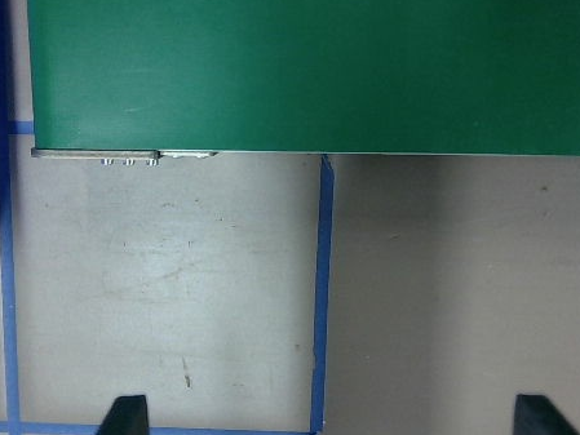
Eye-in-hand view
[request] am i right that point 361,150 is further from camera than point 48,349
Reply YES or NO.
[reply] NO
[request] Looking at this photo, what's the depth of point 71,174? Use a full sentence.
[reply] Relative to the camera, point 71,174 sits at a depth of 17.5 inches.
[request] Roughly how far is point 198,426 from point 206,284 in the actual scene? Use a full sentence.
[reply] The real-world distance between point 198,426 and point 206,284 is approximately 4.6 inches.
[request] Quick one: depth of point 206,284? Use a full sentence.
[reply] The camera is separated from point 206,284 by 18.2 inches.
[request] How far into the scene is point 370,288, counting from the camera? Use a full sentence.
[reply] The distance between the lens and point 370,288 is 18.1 inches.
